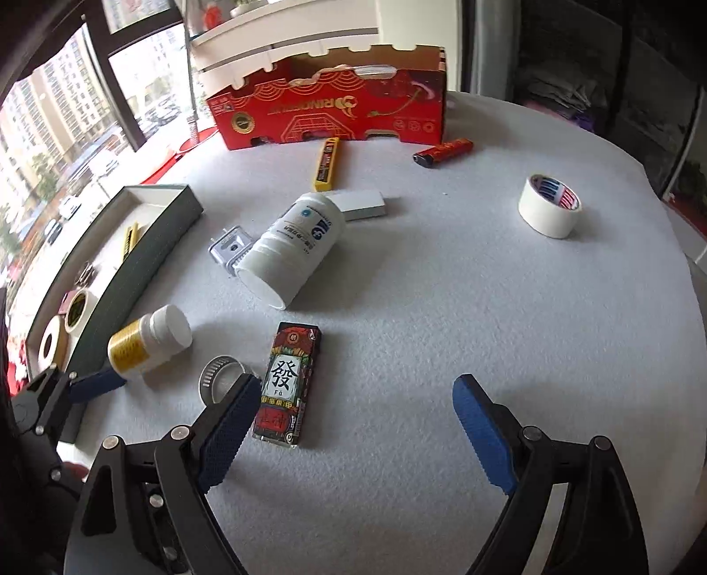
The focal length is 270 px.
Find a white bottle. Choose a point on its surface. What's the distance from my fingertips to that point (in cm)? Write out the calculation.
Where the fingertips would meet: at (358, 377), depth ≈ 12.9 cm
White bottle: at (293, 246), depth ≈ 14.6 cm
Forward = object depth - fingertip depth = 14.6 - 12.9 = 1.7 cm
Right of the fingertips ≈ -3.6 cm
Down from the fingertips ≈ -6.7 cm
Total distance = sqrt(forward^2 + right^2 + down^2) = sqrt(1.7^2 + (-3.6)^2 + (-6.7)^2) = 7.8 cm
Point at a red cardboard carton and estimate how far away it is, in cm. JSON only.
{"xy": [342, 92], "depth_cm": 21.8}
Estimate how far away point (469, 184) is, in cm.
21.2
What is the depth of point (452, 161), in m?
0.232
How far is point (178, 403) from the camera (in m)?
0.141
